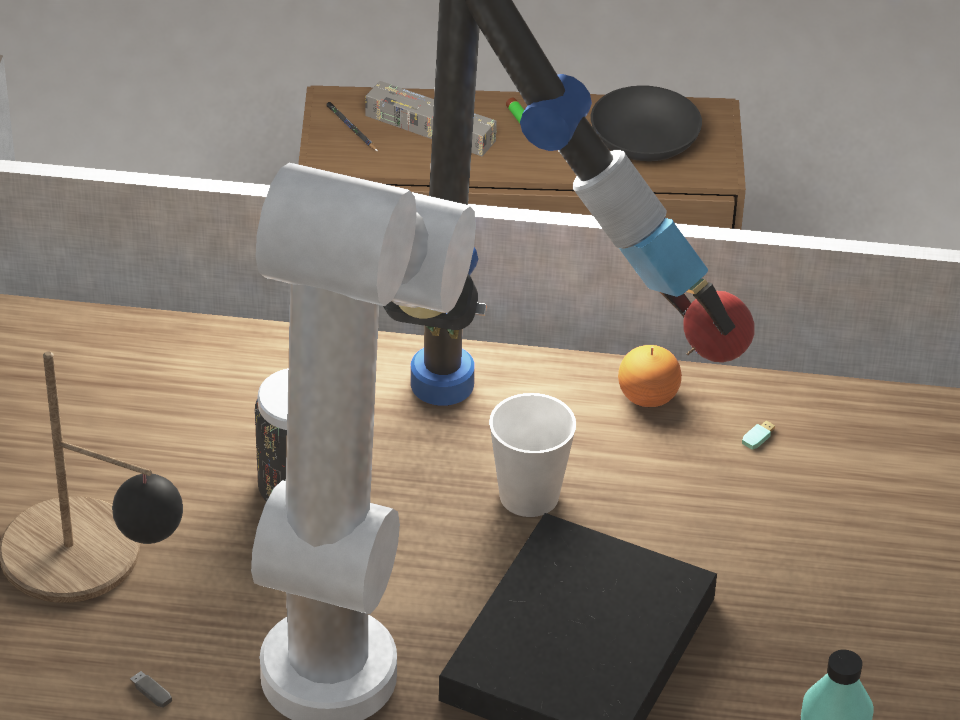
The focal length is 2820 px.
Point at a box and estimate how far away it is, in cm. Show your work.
Location: (578, 630)
Edges: (494, 590), (664, 686)
Apparent span = √((664 - 494)² + (686 - 590)²) = 195 px
Actual span ≈ 19.4 cm
Depth = focal length · actual span / apparent span = 2820 · 19.4 / 195 = 280.6 cm
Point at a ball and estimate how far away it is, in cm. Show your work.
Location: (147, 508)
Edges: (112, 508), (182, 508)
Apparent span = 182 - 112 = 70 px
Actual span ≈ 6.5 cm
Depth = focal length · actual span / apparent span = 2820 · 6.5 / 70 = 261.9 cm
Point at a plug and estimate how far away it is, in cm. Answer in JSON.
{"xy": [758, 435], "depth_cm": 297.4}
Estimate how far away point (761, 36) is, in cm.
489.1
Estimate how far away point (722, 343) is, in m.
2.788
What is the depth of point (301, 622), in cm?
262.5
